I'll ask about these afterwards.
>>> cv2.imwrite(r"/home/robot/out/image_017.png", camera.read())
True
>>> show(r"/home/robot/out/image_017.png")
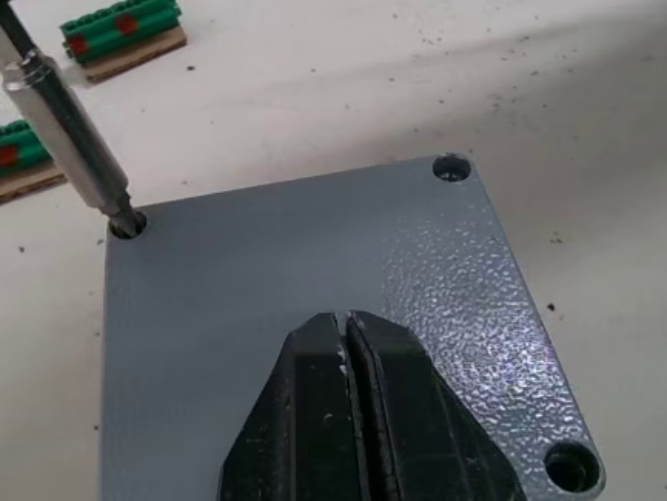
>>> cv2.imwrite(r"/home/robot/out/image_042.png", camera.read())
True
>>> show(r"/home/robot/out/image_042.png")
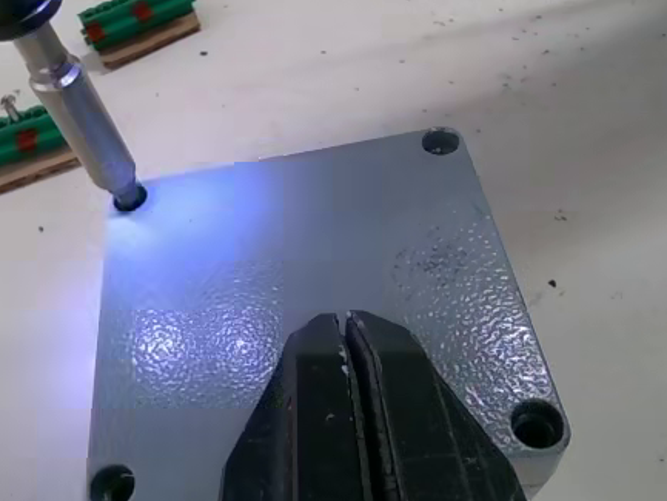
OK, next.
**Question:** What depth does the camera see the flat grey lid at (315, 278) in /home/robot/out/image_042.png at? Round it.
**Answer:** About 0.11 m

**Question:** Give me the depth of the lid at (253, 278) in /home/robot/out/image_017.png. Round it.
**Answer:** About 0.11 m

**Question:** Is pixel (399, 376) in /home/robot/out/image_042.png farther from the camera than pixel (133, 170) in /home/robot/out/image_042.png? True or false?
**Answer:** False

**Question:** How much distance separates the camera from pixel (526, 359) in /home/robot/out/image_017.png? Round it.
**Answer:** About 0.10 m

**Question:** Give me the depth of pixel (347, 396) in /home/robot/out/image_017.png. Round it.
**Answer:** About 0.08 m

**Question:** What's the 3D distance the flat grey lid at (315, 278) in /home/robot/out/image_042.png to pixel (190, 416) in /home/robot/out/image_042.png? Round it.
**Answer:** About 0.03 m

